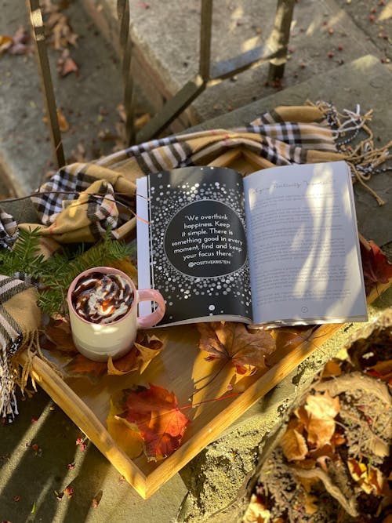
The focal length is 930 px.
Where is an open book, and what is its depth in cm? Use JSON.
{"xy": [251, 245], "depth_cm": 121.4}
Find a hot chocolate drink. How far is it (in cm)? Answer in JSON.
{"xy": [102, 297], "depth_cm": 108.4}
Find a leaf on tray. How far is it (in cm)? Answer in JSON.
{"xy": [236, 345], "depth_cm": 113.7}
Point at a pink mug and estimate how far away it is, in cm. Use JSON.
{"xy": [115, 328], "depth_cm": 107.5}
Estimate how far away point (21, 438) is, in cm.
119.8
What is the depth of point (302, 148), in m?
1.432
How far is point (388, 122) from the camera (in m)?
1.533
